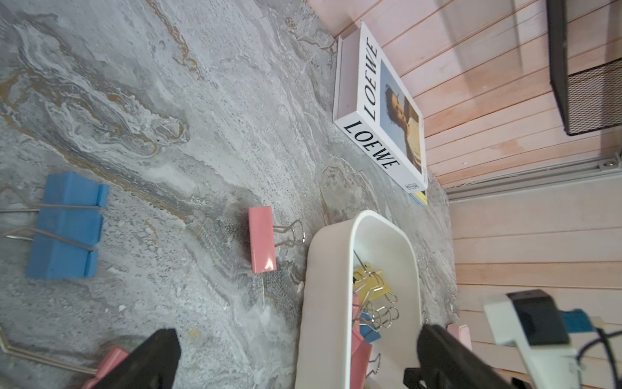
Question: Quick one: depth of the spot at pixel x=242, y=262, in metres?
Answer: 0.217 metres.

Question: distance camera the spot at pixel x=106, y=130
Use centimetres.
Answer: 15.7 centimetres.

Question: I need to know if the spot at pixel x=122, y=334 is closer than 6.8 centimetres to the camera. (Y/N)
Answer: N.

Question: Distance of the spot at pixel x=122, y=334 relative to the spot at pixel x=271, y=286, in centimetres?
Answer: 11.7 centimetres.

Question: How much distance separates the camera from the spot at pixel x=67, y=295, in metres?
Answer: 0.131 metres.

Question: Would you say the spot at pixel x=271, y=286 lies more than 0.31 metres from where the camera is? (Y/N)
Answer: N.

